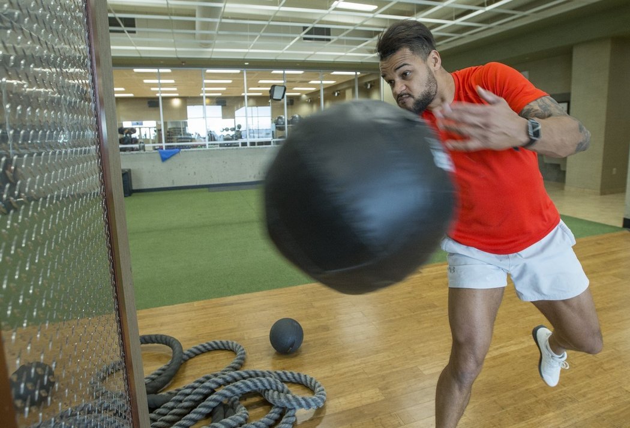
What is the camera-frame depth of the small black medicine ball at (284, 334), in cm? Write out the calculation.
Edge pixels: (286, 317), (286, 355)
Actual size across the view ≈ 19.8 cm
Size in pixels = 355 − 317 = 38 px
Focal length ≈ 430 px
Depth = focal length × actual size ÷ size in pixels = 430 × 19.8 ÷ 38 = 224.1 cm
